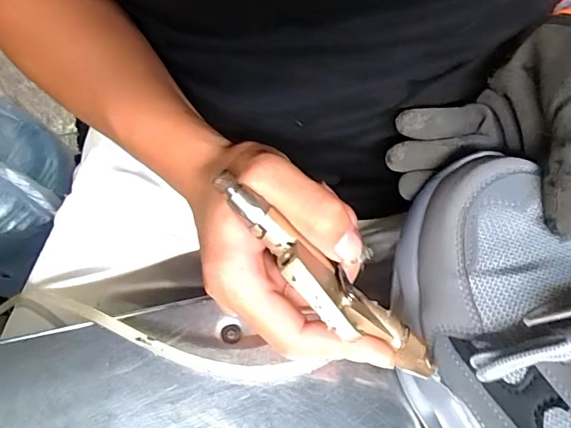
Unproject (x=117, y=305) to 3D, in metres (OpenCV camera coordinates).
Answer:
(-0.126, 0.069, 0.337)

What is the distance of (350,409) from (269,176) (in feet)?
0.47

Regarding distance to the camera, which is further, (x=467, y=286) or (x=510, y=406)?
(x=467, y=286)

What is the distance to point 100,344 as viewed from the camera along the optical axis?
254 millimetres

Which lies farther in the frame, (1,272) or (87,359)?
(1,272)

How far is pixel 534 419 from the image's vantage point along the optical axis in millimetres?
182

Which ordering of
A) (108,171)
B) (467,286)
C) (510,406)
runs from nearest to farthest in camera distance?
1. (510,406)
2. (467,286)
3. (108,171)

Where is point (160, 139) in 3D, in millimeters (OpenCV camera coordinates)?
(-68, -40, 243)

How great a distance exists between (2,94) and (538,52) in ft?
4.13

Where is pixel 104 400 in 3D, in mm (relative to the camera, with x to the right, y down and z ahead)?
(-97, 101, 242)

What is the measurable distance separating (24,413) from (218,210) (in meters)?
0.16

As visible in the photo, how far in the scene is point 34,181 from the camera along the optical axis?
660 mm

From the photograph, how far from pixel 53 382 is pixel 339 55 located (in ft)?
0.81

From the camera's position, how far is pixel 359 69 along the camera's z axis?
0.27m

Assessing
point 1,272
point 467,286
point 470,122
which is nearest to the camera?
point 467,286

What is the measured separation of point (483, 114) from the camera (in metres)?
0.28

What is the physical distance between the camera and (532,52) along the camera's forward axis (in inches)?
10.15

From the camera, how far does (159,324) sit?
260mm

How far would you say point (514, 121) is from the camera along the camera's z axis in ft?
0.87

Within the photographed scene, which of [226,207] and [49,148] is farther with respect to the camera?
[49,148]

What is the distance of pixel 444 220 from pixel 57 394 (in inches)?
8.84

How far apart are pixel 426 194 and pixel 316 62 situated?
104mm

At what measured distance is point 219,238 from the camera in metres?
0.20
